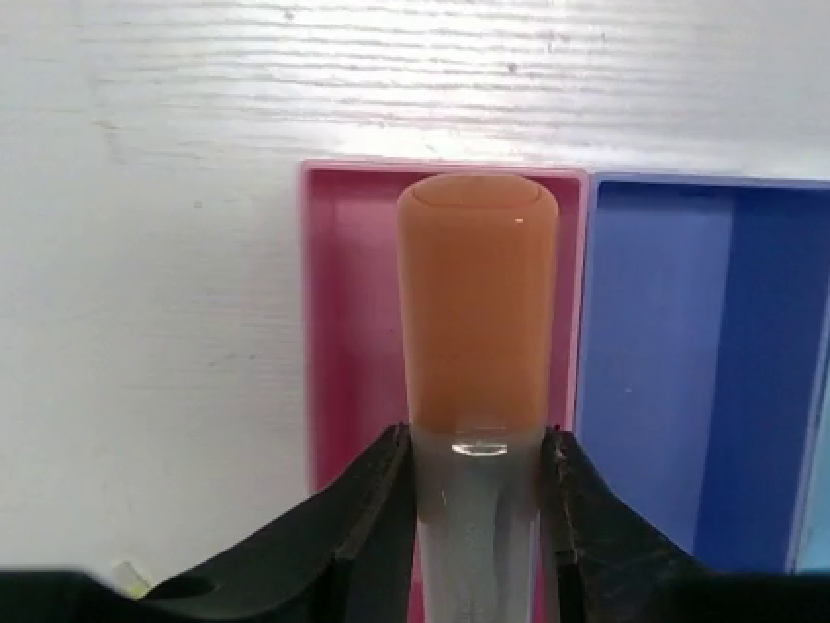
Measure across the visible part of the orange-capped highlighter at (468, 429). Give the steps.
True size ≈ 2.4 cm
Opposite edges: (412, 429), (543, 429)
Size in pixels = 543 - 412 = 131 px
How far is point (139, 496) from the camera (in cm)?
28.1
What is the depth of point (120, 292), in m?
0.26
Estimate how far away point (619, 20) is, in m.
0.26
